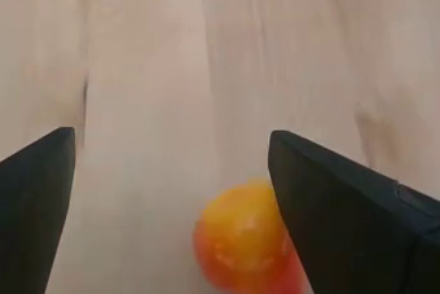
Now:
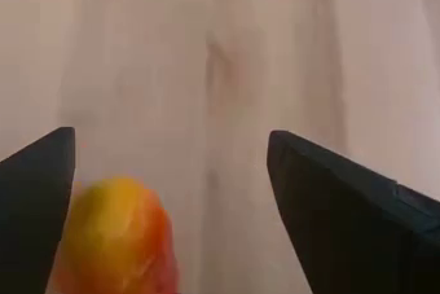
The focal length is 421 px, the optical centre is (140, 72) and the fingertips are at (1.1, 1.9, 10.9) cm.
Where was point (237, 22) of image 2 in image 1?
[380, 84]
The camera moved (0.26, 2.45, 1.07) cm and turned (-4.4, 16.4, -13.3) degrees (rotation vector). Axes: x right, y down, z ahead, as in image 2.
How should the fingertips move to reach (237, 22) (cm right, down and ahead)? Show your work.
Match in image 1: (380, 84)
Lens distortion: small
With the camera's turn undone = (380, 84) rotated by (4.4, -16.4, 13.3) degrees = (235, 88)
Parallax in y = 88 − 22 = 66 px
Pixels from centre = 88 − 72 = 16 px
Depth = (focal length × move down − pixels from centre × move ahead) ÷ parallax = (421 × 2.45 − 16 × 1.07) ÷ 66 = (1031.45 − 17.12) ÷ 66 = 1014.33 ÷ 66 = 15.4 cm
Right of the camera = (x − centre x) × depth ÷ focal length = (237 − 140) × 15.4 ÷ 421 = 3.5 cm
Down from the camera = (y − centre y) × depth ÷ focal length = (22 − 72) × 15.4 ÷ 421 = -1.8 cm
Offset = (right, down, depth) − fingertips = (3.5, -1.8, 15.4) − (1.1, 1.9, 10.9) = (2.4, -3.7, 4.5) cm
Between the fingers? no
